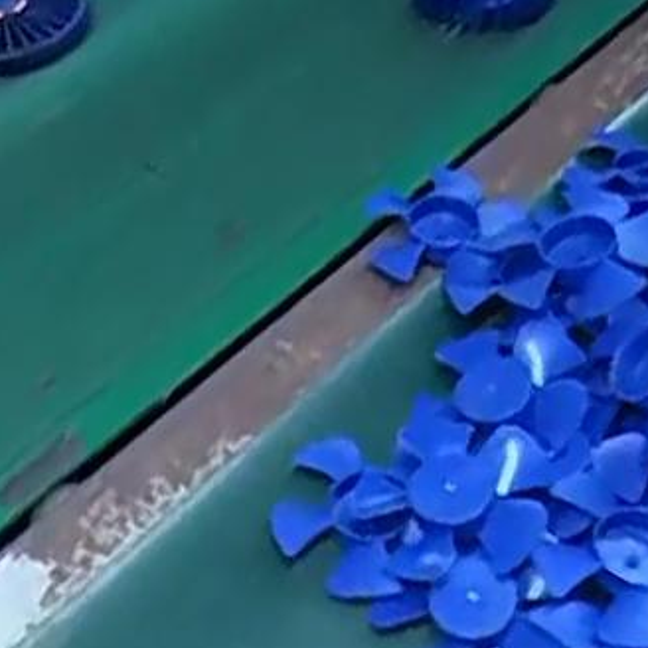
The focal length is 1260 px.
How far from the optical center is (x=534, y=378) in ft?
1.63

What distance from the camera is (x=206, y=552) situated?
1.495ft

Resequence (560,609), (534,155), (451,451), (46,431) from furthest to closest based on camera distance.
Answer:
1. (534,155)
2. (46,431)
3. (451,451)
4. (560,609)

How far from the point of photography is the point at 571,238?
0.52 m

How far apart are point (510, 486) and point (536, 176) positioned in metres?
0.19

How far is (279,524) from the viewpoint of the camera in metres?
0.47

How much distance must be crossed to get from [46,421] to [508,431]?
0.19 meters

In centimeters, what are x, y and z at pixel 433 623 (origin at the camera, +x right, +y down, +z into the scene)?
(3.8, 10.5, 43.7)

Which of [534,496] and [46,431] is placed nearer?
[534,496]

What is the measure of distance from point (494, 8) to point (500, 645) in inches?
14.87

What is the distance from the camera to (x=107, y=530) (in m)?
0.48

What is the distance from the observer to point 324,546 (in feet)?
1.53

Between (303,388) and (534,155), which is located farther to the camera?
(534,155)

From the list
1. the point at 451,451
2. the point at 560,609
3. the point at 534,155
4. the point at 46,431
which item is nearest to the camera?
the point at 560,609

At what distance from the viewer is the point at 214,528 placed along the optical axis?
0.46 metres

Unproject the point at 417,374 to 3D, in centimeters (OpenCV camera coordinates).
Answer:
(3.8, 2.1, 51.4)

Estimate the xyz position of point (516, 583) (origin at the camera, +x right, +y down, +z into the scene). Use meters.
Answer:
(0.068, 0.092, 0.441)

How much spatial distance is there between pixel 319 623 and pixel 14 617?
0.368 feet

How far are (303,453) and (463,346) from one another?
81 millimetres

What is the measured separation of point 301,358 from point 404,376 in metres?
0.05

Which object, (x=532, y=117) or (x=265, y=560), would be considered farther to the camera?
(x=532, y=117)

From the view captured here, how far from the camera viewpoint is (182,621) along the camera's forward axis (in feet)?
1.43

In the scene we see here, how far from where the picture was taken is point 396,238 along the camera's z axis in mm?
567
